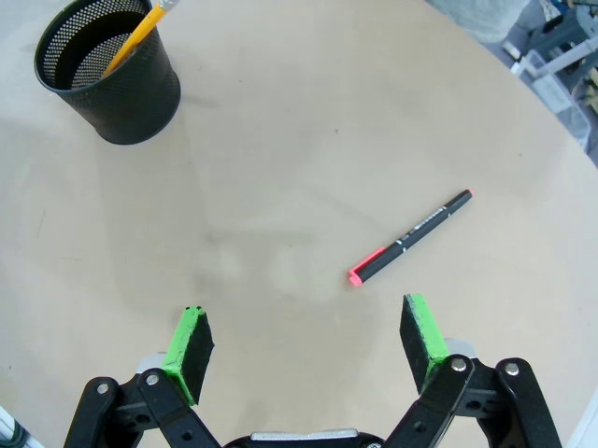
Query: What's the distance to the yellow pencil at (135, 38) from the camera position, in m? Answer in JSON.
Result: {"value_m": 0.148}
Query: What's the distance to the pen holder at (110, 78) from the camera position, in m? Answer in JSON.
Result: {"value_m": 0.152}
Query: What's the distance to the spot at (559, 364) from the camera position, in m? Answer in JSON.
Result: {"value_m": 0.271}
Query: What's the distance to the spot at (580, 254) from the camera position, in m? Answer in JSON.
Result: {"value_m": 0.287}
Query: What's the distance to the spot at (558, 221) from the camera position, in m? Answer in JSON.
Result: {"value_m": 0.285}
